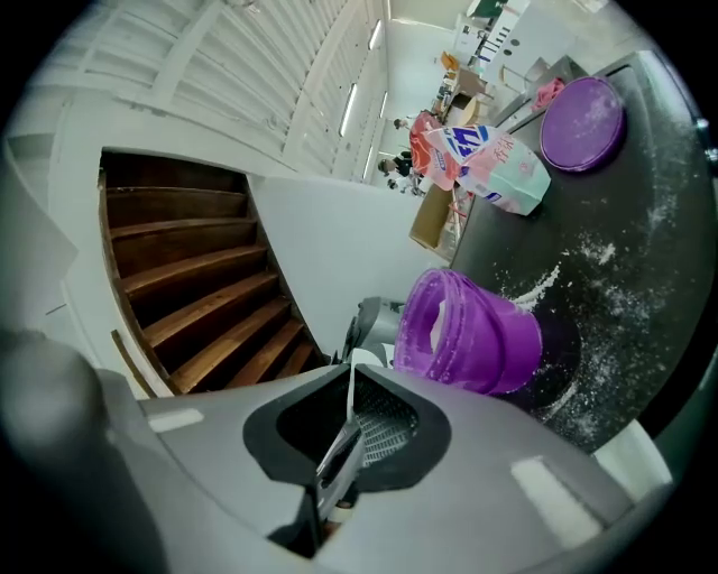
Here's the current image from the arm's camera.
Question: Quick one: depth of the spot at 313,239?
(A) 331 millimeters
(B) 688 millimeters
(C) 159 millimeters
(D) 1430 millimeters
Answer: (D) 1430 millimeters

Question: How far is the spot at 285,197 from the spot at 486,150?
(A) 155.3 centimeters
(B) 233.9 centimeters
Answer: (A) 155.3 centimeters

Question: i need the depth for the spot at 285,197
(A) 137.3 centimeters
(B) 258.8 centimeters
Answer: (A) 137.3 centimeters

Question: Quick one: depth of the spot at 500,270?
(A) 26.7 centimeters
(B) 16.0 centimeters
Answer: (A) 26.7 centimeters

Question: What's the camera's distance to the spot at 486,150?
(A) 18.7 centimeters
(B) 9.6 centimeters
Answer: (A) 18.7 centimeters

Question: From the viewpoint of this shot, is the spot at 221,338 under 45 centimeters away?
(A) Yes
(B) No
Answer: (B) No

